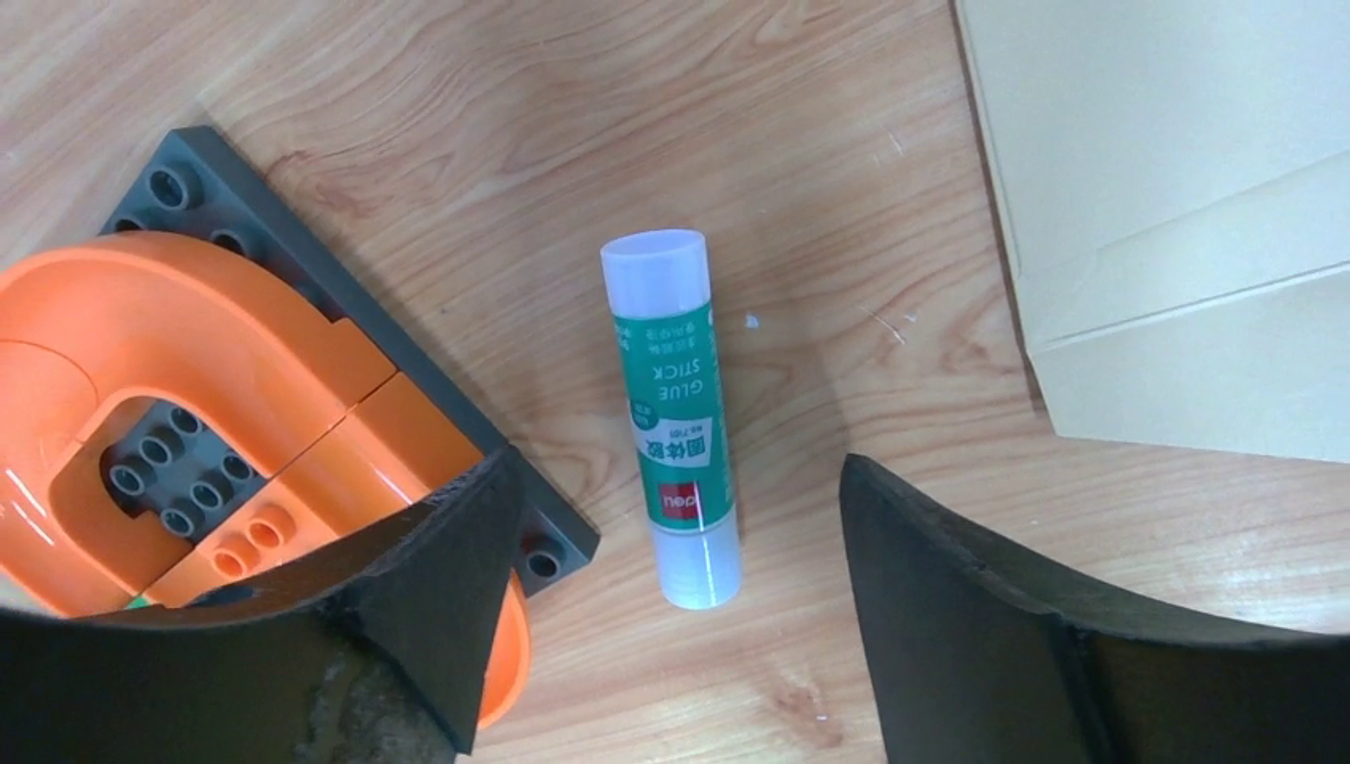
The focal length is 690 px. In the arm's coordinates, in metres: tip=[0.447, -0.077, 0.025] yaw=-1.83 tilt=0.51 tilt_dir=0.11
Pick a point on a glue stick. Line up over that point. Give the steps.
Glue stick: at (675, 419)
Spot straight below the gripper: (680, 469)
Gap right in the image ~ 0.001 m
Gap up in the image ~ 0.017 m
Image right, in the arm's axes = (cos(yaw), sin(yaw)) = (cos(-1.83), sin(-1.83)) = (-0.256, -0.967)
Image up, in the arm's axes = (-sin(yaw), cos(yaw)) = (0.967, -0.256)
Move = gap right * image right + gap up * image up = 0.001 * (-0.256, -0.967) + 0.017 * (0.967, -0.256) = (0.016, -0.005) m
Goal = tip + move = (0.447, -0.077) + (0.016, -0.005) = (0.463, -0.082) m
Length of the move = sqrt(0.016**2 + (-0.005)**2) = 0.017 m
Lined up to begin with (within 0.02 m)? 0.017 < 0.02, so yes
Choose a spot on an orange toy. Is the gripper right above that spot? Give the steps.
Orange toy: at (175, 368)
Spot straight below the gripper: (680, 469)
Gap right in the image ~ -0.102 m
Gap up in the image ~ 0.023 m
Image right, in the arm's axes = (cos(yaw), sin(yaw)) = (cos(-1.83), sin(-1.83)) = (-0.256, -0.967)
Image up, in the arm's axes = (-sin(yaw), cos(yaw)) = (0.967, -0.256)
Move = gap right * image right + gap up * image up = -0.102 * (-0.256, -0.967) + 0.023 * (0.967, -0.256) = (0.048, 0.093) m
Goal = tip + move = (0.447, -0.077) + (0.048, 0.093) = (0.495, 0.016) m
Length of the move = sqrt(0.048**2 + 0.093**2) = 0.105 m
Lined up (within 0.02 m)? 0.105 >= 0.02, so no
